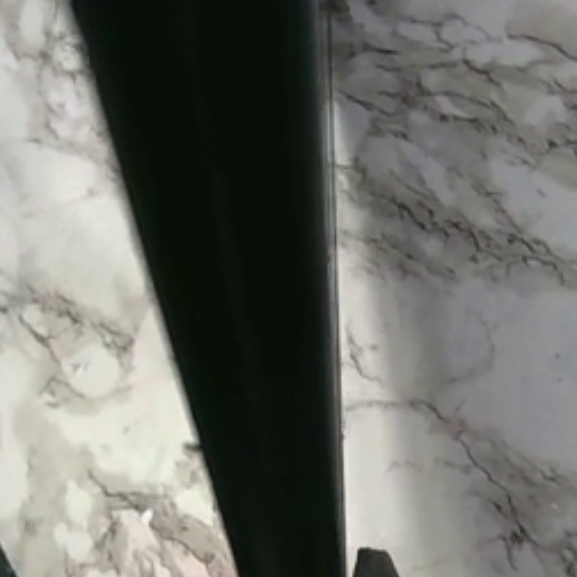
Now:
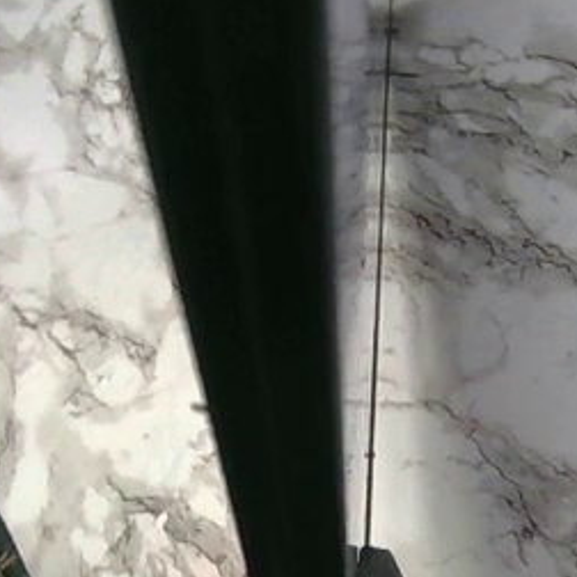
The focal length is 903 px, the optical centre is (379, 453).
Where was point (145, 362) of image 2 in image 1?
[122, 352]
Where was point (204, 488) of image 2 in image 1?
[189, 485]
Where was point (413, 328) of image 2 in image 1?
[397, 324]
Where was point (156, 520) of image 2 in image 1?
[141, 517]
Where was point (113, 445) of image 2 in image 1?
[93, 438]
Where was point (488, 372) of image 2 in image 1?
[475, 372]
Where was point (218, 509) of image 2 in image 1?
[204, 507]
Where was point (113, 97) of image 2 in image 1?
[74, 62]
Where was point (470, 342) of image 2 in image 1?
[456, 341]
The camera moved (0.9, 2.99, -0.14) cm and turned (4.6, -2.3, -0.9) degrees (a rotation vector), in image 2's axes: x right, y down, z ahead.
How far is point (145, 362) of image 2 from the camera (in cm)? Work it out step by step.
Same point in image 1: (122, 352)
Lens distortion: small
With the camera's turn undone = (122, 352) rotated by (-4.6, 2.3, 0.9) degrees = (163, 422)
Disparity in y = 422 - 362 = 60 px
Pixels from centre = 422 - 453 = -31 px
Depth = (focal length * move down - pixels from centre * move ahead) / disparity = (903 * 2.99 - (-31) * (-0.14)) / 60 = (2699.97 - 4.34) / 60 = 2695.63 / 60 = 44.9 cm
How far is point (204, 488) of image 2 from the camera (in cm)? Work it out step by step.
Same point in image 1: (189, 485)
Lens distortion: small
With the camera's turn undone = (189, 485) rotated by (-4.6, 2.3, 0.9) degrees = (225, 555)
Disparity in y = 555 - 488 = 67 px
Pixels from centre = 555 - 453 = 102 px
Depth = (focal length * move down - pixels from centre * move ahead) / disparity = (903 * 2.99 - 102 * (-0.14)) / 67 = (2699.97 - (-14.28)) / 67 = 2714.25 / 67 = 40.5 cm
